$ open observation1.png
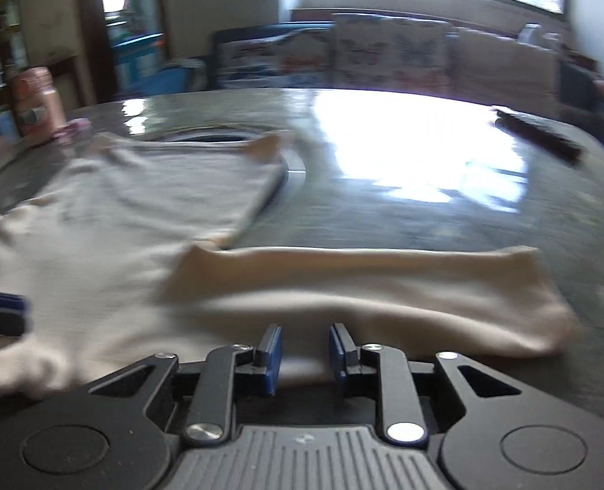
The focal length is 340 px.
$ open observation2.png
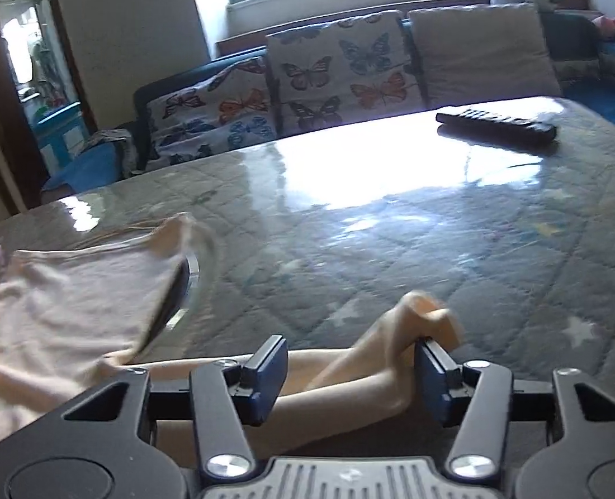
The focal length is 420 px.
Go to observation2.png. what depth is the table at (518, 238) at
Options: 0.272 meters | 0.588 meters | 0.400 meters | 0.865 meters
0.272 meters
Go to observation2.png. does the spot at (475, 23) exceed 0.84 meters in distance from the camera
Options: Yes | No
Yes
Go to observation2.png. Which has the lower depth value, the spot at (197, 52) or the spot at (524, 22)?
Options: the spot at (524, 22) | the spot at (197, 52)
the spot at (524, 22)
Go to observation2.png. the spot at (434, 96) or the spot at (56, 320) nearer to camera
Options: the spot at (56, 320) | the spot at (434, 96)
the spot at (56, 320)
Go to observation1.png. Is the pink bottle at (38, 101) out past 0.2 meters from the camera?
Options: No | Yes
Yes
